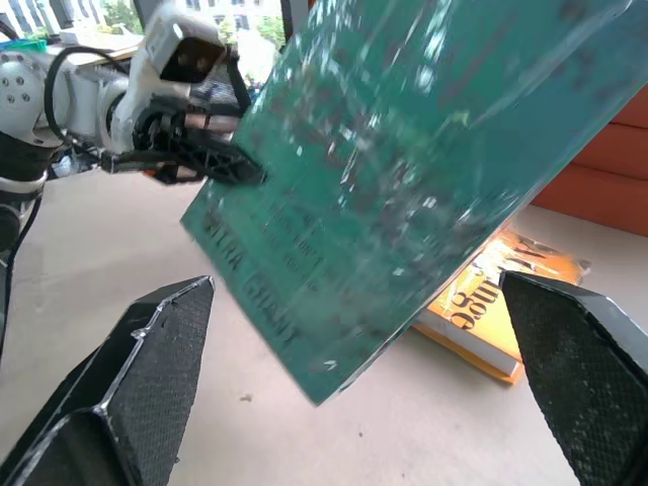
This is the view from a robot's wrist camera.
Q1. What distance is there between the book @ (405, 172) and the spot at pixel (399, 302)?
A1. 61 mm

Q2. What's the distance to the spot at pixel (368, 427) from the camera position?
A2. 260 mm

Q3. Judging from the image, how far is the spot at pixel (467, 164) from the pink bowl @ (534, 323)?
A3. No pink bowl in view, so I can't say.

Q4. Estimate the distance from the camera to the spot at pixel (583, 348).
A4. 71 mm

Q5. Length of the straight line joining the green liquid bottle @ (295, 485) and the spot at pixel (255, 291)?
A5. This image doesn't seem to have a green liquid bottle in it.

